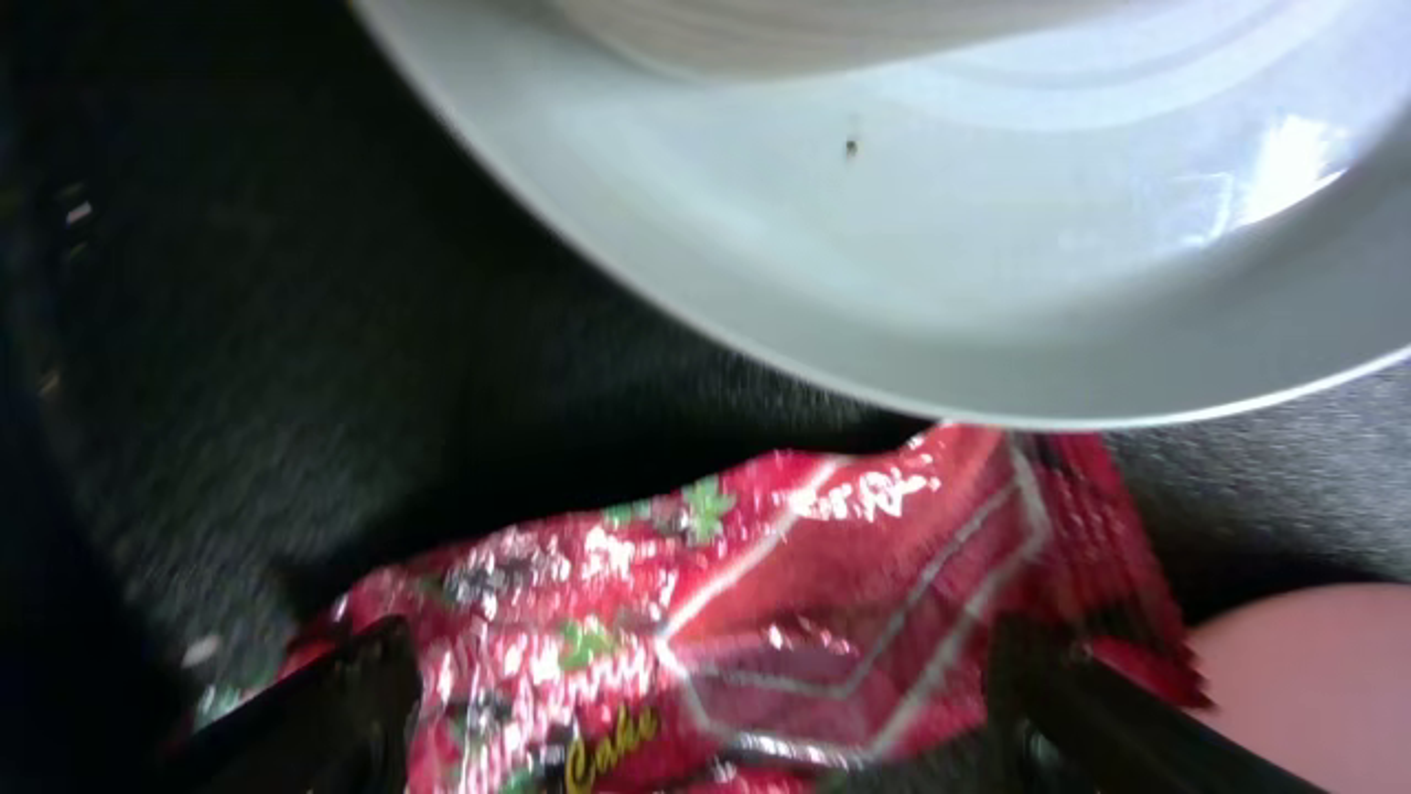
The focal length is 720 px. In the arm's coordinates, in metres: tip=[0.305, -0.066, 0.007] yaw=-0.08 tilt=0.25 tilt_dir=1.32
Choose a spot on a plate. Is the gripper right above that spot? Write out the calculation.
Plate: pixel (1054, 228)
Going straight down, the gripper lands at: (697, 610)
Gap right in the picture ≈ 0.049 m
Gap up in the picture ≈ 0.056 m
Picture right, in the arm's axes = (cos(yaw), sin(yaw)) = (cos(-0.08), sin(-0.08)) = (0.997, -0.080)
Picture up, in the arm's axes = (-sin(yaw), cos(yaw)) = (0.080, 0.997)
Move = gap right · picture right + gap up · picture up = 0.049 · (0.997, -0.080) + 0.056 · (0.080, 0.997) = (0.053, 0.052) m
New position = tip + move = (0.305, -0.066) + (0.053, 0.052) = (0.358, -0.014) m
Length of the move = √(0.053² + 0.052²) = 0.074 m
Lined up (within 0.02 m)? 0.074 ≥ 0.02, so no
